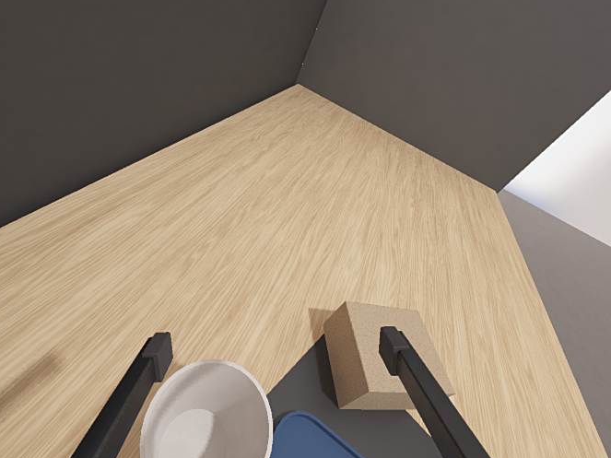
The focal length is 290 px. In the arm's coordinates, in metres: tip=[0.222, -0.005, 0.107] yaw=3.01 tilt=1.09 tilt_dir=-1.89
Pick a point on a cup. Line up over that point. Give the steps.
Cup: at (208, 417)
Spot straight below the gripper: (202, 433)
Offset right in the image: about 0.004 m
Offset up in the image: about 0.012 m
Image right, in the arm's axes = (cos(yaw), sin(yaw)) = (cos(3.01), sin(3.01)) = (-0.991, 0.131)
Image up, in the arm's axes = (-sin(yaw), cos(yaw)) = (-0.131, -0.991)
Move = offset right * image right + offset up * image up = 0.004 * (-0.991, 0.131) + 0.012 * (-0.131, -0.991) = (-0.006, -0.011) m
Target = tip + move = (0.222, -0.005) + (-0.006, -0.011) = (0.216, -0.016) m
Length of the move = sqrt((-0.006)^2 + (-0.011)^2) = 0.013 m
Lined up already (within 0.02 m)? 0.013 < 0.02, so yes
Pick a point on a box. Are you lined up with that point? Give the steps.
Box: at (363, 359)
Spot straight below the gripper: (202, 433)
Offset right in the image: about 0.141 m
Offset up in the image: about 0.057 m
Image right, in the arm's axes = (cos(yaw), sin(yaw)) = (cos(3.01), sin(3.01)) = (-0.991, 0.131)
Image up, in the arm's axes = (-sin(yaw), cos(yaw)) = (-0.131, -0.991)
Move = offset right * image right + offset up * image up = 0.141 * (-0.991, 0.131) + 0.057 * (-0.131, -0.991) = (-0.147, -0.038) m
Target = tip + move = (0.222, -0.005) + (-0.147, -0.038) = (0.075, -0.043) m
Length of the move = sqrt((-0.147)^2 + (-0.038)^2) = 0.152 m
Lined up (within 0.02 m)? 0.152 >= 0.02, so no
